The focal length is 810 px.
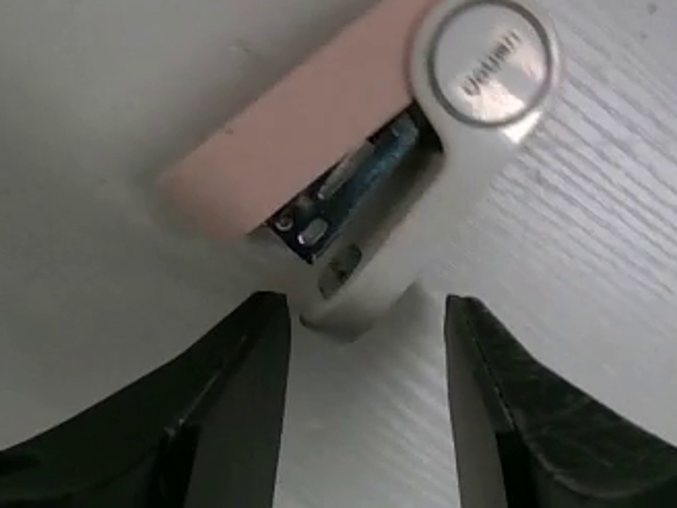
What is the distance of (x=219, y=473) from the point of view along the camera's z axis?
9.5cm

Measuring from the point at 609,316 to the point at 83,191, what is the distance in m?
0.11

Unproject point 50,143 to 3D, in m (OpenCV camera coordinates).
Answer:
(-0.051, -0.020, 0.145)

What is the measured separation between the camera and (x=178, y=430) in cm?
8.7

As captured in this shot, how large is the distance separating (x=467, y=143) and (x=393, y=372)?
5.4cm

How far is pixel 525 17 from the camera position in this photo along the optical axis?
0.415ft

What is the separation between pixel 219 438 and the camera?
0.10m

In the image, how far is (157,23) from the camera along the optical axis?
0.14 metres

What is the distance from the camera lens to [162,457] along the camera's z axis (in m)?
0.08

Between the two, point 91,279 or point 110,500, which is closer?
point 110,500

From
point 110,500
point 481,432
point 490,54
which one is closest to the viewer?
point 110,500

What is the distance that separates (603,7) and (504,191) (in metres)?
0.04

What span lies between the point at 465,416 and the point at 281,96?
0.06 meters

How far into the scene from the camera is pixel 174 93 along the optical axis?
14.7cm

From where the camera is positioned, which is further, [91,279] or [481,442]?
[91,279]

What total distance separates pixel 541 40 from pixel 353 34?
30mm

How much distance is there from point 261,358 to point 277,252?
0.122 feet

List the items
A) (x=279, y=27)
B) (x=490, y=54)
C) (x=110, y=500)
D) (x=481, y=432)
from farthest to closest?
(x=279, y=27), (x=490, y=54), (x=481, y=432), (x=110, y=500)

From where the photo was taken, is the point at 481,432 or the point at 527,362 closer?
the point at 481,432

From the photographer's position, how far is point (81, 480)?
6.9 centimetres

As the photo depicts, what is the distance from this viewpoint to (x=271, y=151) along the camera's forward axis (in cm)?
12.9

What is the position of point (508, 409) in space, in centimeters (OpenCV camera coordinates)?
(1.9, 1.7, 8.9)

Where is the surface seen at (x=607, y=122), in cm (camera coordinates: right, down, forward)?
(5.5, -2.7, 15.9)
